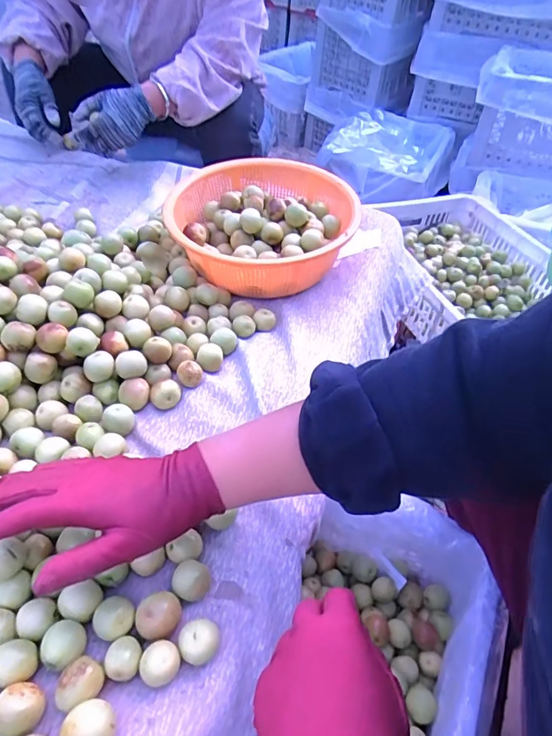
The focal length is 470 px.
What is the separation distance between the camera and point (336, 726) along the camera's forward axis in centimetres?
24.1

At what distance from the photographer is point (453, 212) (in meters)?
1.207

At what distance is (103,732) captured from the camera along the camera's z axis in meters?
0.290

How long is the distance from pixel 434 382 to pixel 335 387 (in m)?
0.065

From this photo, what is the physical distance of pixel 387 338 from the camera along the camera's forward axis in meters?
0.702

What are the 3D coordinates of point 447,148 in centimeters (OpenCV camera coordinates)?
(63.1, -80.8, 173.1)

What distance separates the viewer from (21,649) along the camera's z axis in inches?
12.88

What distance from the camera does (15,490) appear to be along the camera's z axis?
34.0 centimetres

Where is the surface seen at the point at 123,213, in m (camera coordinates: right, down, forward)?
(-0.257, -0.261, 0.796)

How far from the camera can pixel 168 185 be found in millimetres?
829

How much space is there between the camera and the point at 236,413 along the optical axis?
50.1 centimetres

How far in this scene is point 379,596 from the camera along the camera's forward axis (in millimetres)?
585

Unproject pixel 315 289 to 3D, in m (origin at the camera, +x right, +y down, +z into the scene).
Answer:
(0.055, -0.111, 0.664)

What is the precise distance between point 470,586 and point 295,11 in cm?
231.3

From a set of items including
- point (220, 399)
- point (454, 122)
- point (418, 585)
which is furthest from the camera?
point (454, 122)

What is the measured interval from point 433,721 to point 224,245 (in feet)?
2.038

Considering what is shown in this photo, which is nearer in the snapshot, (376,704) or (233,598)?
(376,704)

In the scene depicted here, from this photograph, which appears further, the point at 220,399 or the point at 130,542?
the point at 220,399

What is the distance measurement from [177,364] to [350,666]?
13.95 inches

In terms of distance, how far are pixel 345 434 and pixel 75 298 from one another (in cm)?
36.0

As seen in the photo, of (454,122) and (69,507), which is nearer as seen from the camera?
(69,507)

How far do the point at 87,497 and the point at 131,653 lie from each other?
0.118 meters

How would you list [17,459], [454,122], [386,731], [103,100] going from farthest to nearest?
1. [454,122]
2. [103,100]
3. [17,459]
4. [386,731]
